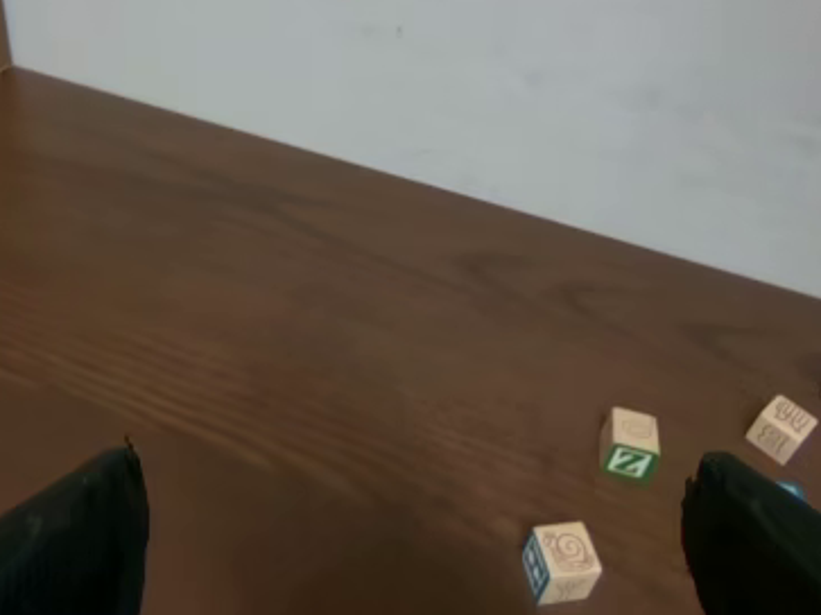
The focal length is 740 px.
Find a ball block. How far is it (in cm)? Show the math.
Position in the image: (632, 432)
Edges: (622, 478), (638, 412)
Size in the image = √((638 - 622)² + (478 - 412)²) = 68 px
True size ≈ 4.3 cm
Distance = focal length · true size / size in the image = 740 · 4.3 / 68 = 46.8 cm
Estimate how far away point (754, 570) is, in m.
0.078
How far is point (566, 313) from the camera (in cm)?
59.4
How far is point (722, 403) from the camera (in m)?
0.540
